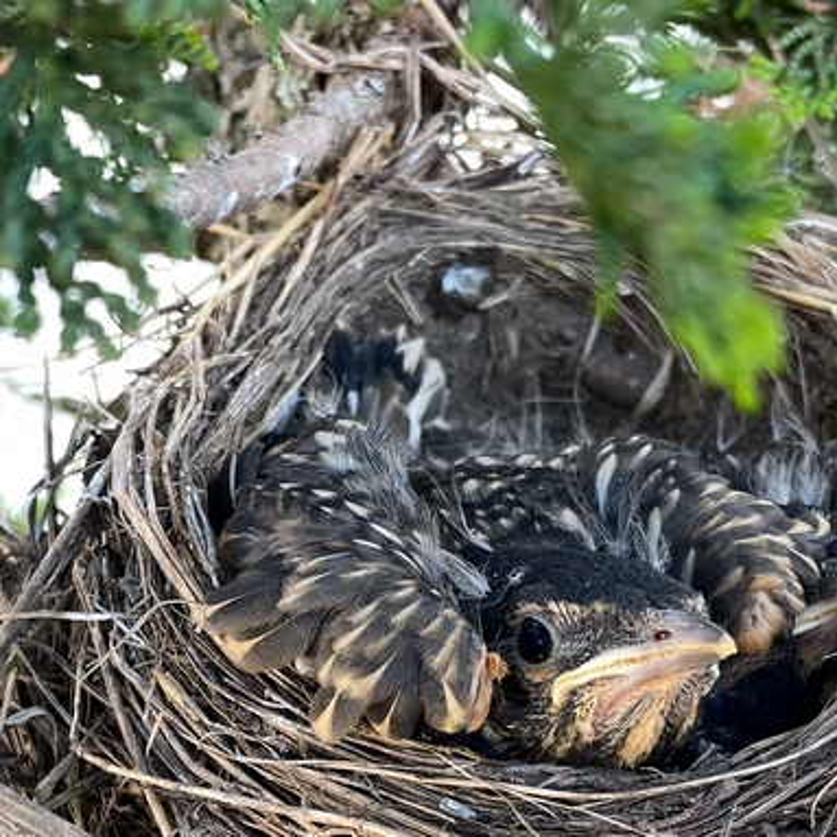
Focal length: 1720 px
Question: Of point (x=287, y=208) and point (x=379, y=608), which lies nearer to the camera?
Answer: Point (x=379, y=608).

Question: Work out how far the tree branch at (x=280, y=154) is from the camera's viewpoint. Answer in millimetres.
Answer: Approx. 261mm.

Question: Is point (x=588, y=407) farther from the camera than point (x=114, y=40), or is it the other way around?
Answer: Point (x=588, y=407).

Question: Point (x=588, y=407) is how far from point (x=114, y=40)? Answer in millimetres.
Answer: Approx. 163mm.

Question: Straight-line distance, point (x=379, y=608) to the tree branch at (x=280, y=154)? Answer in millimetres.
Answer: Approx. 76mm.

